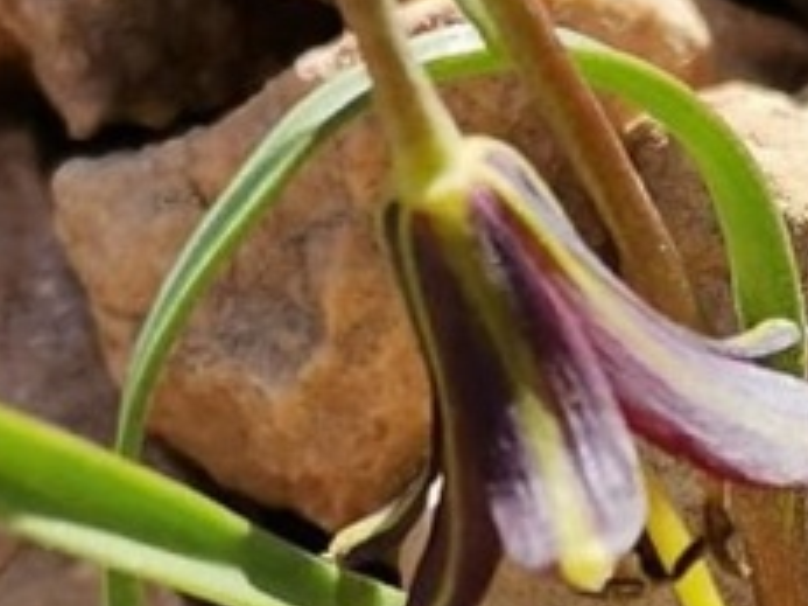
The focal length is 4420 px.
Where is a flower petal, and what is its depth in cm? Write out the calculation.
Location: (522, 387)
Edges: (435, 194), (603, 583)
Apparent span = sqrt((603 - 435)**2 + (583 - 194)**2) = 424 px
Physical span ~ 2.0 cm
Depth = focal length * physical span / apparent span = 4420 * 2.0 / 424 = 20.8 cm
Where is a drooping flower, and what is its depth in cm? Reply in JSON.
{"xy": [571, 397], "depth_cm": 21.1}
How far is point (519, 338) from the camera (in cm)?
21.2
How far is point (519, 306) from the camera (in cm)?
21.2
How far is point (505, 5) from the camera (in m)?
0.225
